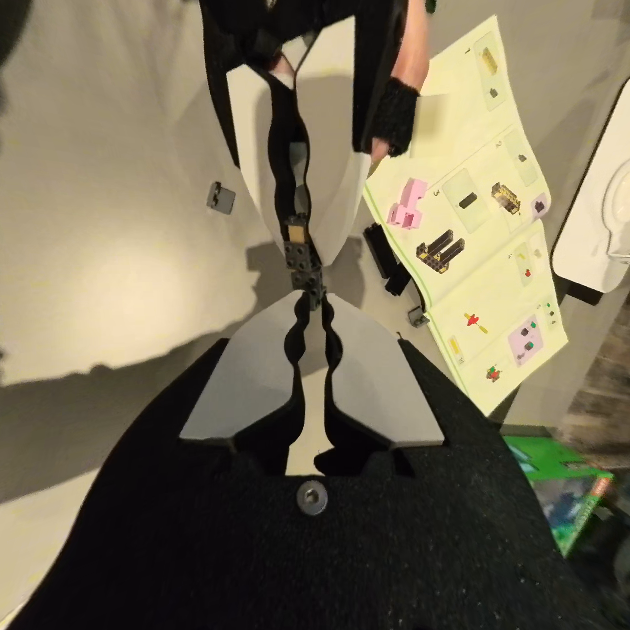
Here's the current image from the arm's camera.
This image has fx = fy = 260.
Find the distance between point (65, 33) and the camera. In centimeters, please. 14.7 centimeters
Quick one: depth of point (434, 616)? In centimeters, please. 3.7 centimeters
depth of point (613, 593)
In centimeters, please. 189.7 centimeters
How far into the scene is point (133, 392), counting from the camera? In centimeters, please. 20.9 centimeters
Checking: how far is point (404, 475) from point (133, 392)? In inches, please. 8.8 inches
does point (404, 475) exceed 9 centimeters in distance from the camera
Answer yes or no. No
